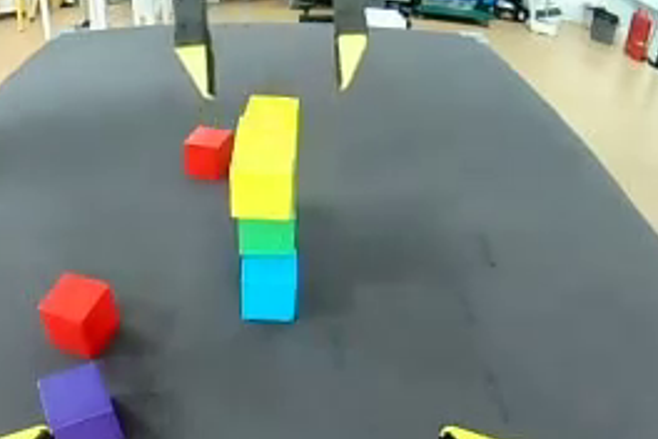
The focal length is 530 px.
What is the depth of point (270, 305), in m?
0.292
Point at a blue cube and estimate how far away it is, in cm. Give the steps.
Pixel: (267, 293)
Endpoints: (270, 255), (270, 320)
Size in the image = 320 - 255 = 65 px
Actual size ≈ 3.7 cm
Distance from the camera = focal length · actual size / size in the image = 530 · 3.7 / 65 = 30.2 cm
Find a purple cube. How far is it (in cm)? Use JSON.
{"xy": [76, 395], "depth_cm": 21.7}
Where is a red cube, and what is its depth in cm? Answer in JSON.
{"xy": [81, 313], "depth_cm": 25.6}
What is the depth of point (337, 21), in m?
0.322
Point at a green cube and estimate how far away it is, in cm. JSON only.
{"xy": [262, 238], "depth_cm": 27.9}
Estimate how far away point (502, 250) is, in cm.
34.4
